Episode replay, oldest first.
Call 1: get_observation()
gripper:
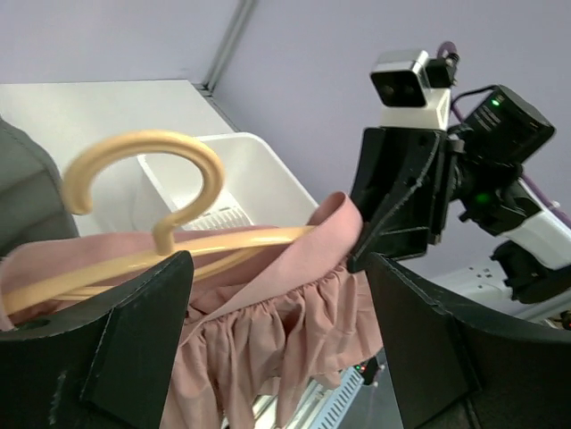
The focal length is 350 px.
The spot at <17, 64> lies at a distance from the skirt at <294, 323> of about 74 cm.
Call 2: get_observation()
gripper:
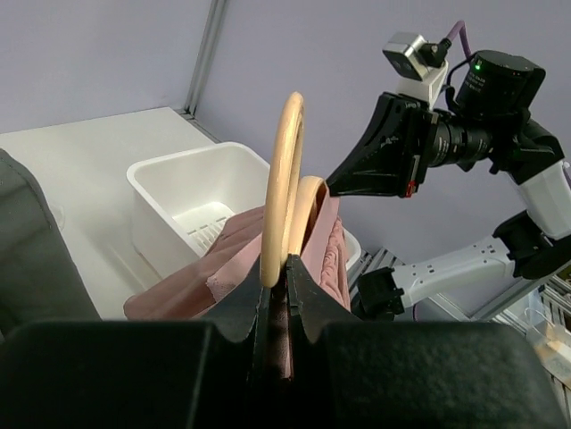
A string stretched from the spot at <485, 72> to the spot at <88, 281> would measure 61 cm.
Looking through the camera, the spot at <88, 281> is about 55 cm away.
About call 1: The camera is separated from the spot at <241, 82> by 103 cm.
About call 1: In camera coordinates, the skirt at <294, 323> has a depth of 25 cm.
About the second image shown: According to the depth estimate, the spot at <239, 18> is 92 cm from the camera.
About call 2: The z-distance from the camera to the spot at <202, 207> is 75 cm.
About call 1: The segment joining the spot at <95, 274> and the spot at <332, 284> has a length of 15 cm.
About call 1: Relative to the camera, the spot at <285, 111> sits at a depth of 97 cm.
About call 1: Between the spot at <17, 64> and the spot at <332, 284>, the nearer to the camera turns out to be the spot at <332, 284>.
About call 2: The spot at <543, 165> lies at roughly 41 cm from the camera.
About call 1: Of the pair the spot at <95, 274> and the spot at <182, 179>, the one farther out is the spot at <182, 179>.
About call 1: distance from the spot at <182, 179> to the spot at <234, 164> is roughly 12 cm
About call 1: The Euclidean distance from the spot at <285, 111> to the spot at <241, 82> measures 17 cm.
